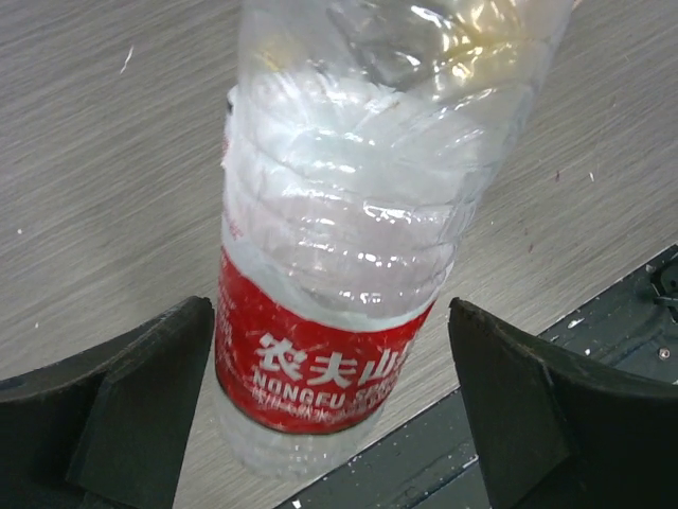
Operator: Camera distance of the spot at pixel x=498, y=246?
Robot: 36.9 cm or so.
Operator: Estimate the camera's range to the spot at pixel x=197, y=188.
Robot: It's about 33.6 cm away.
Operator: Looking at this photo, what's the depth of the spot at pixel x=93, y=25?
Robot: About 33.3 cm.
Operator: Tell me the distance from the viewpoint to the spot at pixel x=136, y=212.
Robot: That's 32.8 cm.
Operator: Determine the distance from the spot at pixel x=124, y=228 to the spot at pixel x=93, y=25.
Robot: Roughly 16.7 cm in a straight line.
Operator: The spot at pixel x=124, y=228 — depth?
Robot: The spot at pixel x=124, y=228 sits about 32.6 cm away.
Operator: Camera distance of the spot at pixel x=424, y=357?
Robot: 35.3 cm or so.
